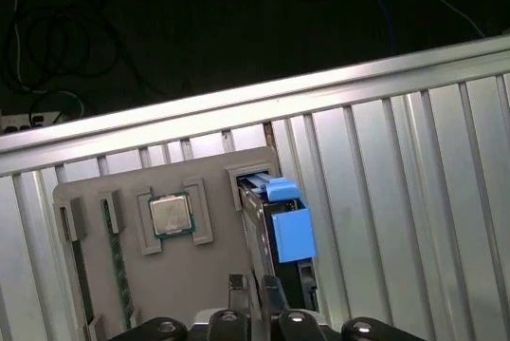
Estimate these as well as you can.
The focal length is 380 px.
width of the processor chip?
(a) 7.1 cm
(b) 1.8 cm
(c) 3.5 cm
c
